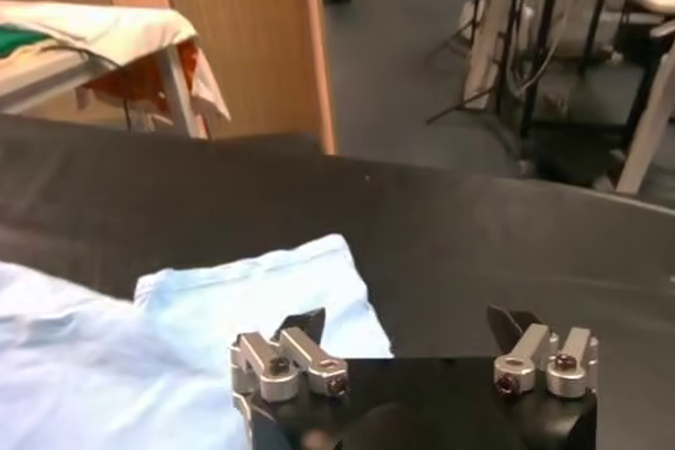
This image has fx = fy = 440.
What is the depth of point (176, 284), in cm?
33.1
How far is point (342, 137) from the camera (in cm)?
223.3
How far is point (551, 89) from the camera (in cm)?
270.5
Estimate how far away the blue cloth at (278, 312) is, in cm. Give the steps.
Real span ≈ 13.7 cm
Opposite edges: (171, 335), (367, 294)
Span in pixels = √((367 − 171)² + (335 − 294)²) = 200 px
Distance = focal length × real span ÷ span in pixels = 440 × 13.7 ÷ 200 = 30.1 cm
